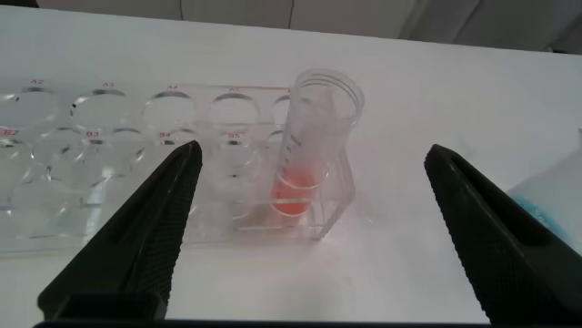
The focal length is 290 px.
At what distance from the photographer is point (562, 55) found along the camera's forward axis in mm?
392

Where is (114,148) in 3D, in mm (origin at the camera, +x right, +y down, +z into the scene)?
(-88, -8, 150)

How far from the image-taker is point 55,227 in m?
0.174

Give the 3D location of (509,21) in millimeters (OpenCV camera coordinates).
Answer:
(988, -624, 1284)

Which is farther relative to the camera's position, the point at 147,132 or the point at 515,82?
the point at 515,82

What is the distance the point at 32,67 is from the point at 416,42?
39.6 centimetres

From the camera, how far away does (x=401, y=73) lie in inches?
12.59

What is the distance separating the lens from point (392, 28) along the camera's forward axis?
0.884 metres

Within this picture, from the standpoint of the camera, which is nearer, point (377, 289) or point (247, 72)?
point (377, 289)

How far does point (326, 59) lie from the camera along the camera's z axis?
31.3cm

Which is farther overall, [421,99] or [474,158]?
[421,99]

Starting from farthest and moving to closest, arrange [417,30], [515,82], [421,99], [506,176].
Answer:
[417,30]
[515,82]
[421,99]
[506,176]

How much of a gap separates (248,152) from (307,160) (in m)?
0.037

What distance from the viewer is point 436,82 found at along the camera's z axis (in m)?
0.320

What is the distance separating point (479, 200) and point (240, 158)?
0.109 m

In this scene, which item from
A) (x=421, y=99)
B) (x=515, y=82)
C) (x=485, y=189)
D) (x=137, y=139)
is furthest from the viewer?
(x=515, y=82)

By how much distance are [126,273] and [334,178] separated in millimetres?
118

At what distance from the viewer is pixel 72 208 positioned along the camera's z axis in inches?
6.12

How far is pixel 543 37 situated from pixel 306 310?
5.910ft

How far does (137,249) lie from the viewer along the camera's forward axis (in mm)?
71

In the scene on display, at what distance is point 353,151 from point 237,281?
0.141 metres

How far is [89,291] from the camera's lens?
0.061m

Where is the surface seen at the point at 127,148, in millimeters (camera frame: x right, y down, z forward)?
(-81, -7, 150)
